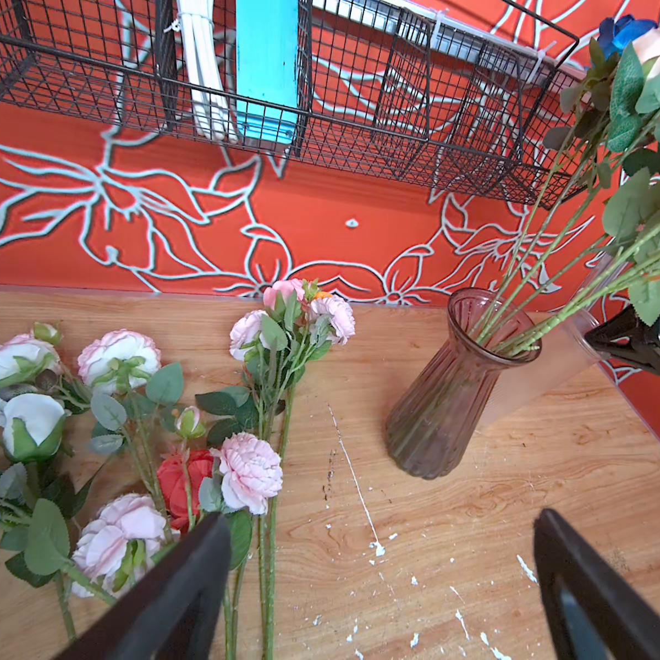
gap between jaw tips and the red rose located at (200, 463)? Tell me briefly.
0.31 meters, roughly.
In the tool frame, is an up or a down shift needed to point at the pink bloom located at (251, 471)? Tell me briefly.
Shift down.
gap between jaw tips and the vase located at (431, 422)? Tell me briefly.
0.33 meters, roughly.
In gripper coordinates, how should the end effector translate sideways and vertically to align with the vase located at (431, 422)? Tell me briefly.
Move 0.06 meters to the right and 0.19 meters down.
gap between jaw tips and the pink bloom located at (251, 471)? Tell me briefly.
0.28 meters, roughly.
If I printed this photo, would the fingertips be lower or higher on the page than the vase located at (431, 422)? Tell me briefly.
The fingertips are lower in the photo.
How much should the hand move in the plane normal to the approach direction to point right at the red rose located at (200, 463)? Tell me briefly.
Move 0.16 meters to the left and 0.18 meters down.
